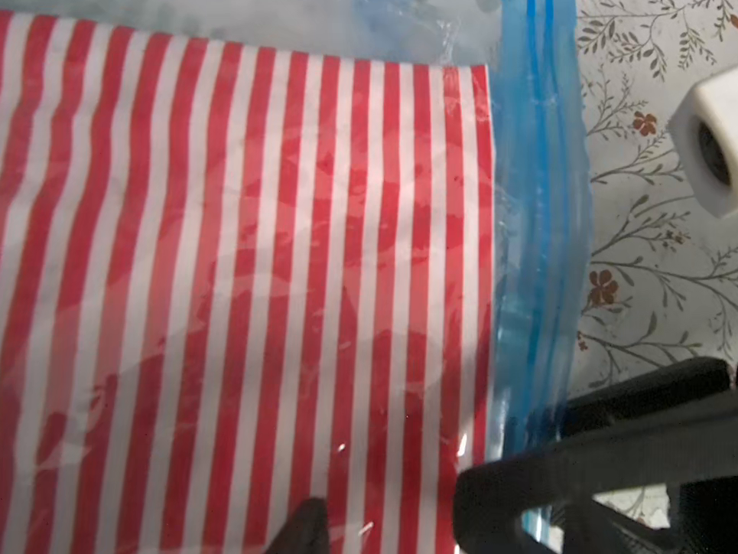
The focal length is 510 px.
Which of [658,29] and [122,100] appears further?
[658,29]

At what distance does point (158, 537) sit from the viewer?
14.8 centimetres

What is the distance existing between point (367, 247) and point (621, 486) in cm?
8.7

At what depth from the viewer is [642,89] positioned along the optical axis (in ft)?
0.814

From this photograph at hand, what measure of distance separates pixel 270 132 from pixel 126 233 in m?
0.045

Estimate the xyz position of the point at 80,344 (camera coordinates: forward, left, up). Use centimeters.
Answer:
(14.3, 7.1, -1.5)

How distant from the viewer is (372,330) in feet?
0.498

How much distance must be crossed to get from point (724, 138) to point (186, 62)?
144 millimetres

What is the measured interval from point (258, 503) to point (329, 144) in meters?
0.096

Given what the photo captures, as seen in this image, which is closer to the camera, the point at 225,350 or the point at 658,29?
the point at 225,350

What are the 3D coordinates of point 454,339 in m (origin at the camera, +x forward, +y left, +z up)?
(0.154, -0.027, -0.017)

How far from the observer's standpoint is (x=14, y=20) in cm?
14.7

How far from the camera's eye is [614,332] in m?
0.218

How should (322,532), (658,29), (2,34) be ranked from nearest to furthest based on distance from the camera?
(322,532), (2,34), (658,29)

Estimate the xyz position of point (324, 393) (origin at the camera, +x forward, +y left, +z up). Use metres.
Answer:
(0.152, 0.011, -0.030)

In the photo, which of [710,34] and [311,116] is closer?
[311,116]

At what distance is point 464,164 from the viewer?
0.514ft

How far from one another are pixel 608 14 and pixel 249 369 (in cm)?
25.0

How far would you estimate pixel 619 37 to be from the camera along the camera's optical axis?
25.2cm

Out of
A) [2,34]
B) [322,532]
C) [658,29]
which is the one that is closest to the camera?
[322,532]

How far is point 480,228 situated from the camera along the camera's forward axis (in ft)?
0.509

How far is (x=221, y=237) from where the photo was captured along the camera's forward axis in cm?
14.7

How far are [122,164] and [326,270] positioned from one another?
60mm
